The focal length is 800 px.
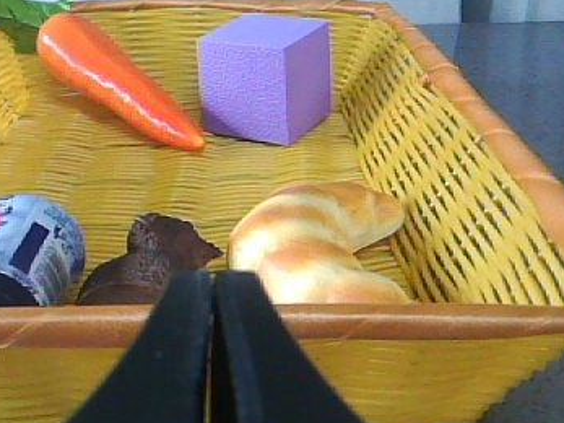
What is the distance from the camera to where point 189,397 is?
80 mm

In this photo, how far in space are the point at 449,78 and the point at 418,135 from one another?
0.102 ft

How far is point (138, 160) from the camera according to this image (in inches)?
17.72

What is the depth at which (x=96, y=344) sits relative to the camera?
0.674ft

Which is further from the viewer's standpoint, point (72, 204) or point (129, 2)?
point (129, 2)

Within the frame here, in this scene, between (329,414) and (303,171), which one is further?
(303,171)

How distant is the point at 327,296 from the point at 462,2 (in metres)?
0.569

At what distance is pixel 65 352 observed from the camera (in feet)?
0.698

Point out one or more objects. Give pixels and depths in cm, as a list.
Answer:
- croissant (317, 239): 29.8 cm
- small can (5, 252): 26.3 cm

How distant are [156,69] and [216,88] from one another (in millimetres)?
96

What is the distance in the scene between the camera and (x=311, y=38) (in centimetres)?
46.4

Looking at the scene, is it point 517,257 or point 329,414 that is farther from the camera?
point 517,257

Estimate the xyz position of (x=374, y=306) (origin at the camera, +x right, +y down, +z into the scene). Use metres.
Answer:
(0.024, 0.025, 0.218)

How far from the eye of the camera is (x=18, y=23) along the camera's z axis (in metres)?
0.505

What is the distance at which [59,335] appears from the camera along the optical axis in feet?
0.668

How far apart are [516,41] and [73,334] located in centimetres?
58.8

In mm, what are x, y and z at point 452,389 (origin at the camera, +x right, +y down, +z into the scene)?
(51, 53, 255)

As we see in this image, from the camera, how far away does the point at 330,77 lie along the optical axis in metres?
0.498
